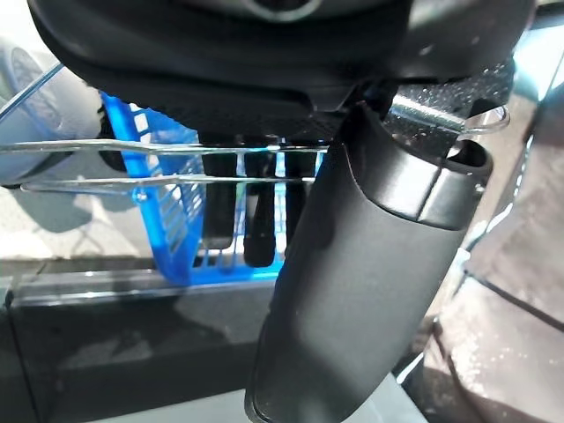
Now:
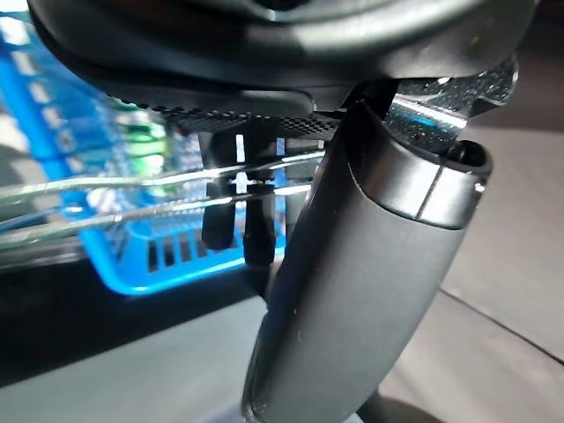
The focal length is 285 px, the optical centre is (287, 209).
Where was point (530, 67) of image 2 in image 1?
out of view
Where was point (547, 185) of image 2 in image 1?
out of view
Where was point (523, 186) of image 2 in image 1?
out of view
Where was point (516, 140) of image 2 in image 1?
out of view
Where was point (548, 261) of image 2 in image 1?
out of view
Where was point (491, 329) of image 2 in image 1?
out of view
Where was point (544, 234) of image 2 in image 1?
out of view
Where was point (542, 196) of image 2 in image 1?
out of view
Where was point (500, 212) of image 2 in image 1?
out of view
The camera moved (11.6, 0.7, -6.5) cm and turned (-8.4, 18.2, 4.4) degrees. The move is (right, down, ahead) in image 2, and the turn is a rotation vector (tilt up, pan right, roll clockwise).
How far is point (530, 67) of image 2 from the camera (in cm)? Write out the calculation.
Same point in image 1: out of view, so can't triangulate
Estimated depth ≈ 56.3 cm
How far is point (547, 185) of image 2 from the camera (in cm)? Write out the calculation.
Same point in image 1: out of view, so can't triangulate
Estimated depth ≈ 57.9 cm
